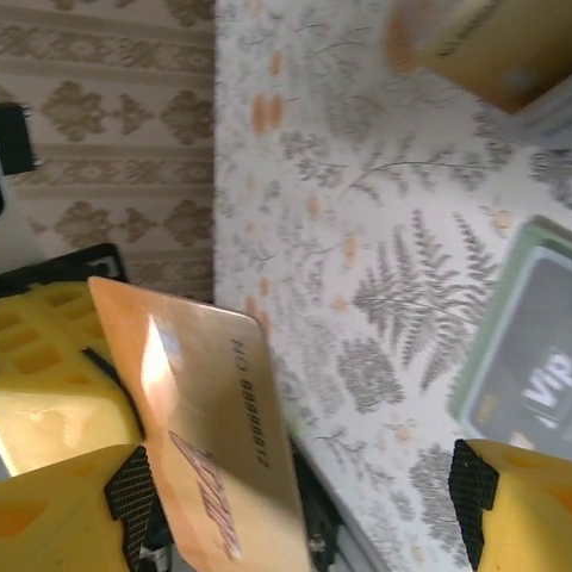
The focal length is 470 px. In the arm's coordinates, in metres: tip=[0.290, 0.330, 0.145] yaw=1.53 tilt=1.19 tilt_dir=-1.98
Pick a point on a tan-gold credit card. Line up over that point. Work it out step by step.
Tan-gold credit card: at (192, 360)
Where the gripper would land: (301, 462)
Error right in the picture ≈ 0.000 m
Error up in the picture ≈ 0.023 m
Picture right, in the arm's axes = (cos(yaw), sin(yaw)) = (cos(1.53), sin(1.53)) = (0.041, 0.999)
Picture up, in the arm's axes = (-sin(yaw), cos(yaw)) = (-0.999, 0.041)
Move = error right × picture right + error up × picture up = 0.000 × (0.041, 0.999) + 0.023 × (-0.999, 0.041) = (-0.023, 0.001) m
New position = tip + move = (0.290, 0.330) + (-0.023, 0.001) = (0.267, 0.331) m
Length of the move = √((-0.023)² + 0.001²) = 0.023 m
Lined up before the move (within 0.02 m)? 0.023 ≥ 0.02, so no
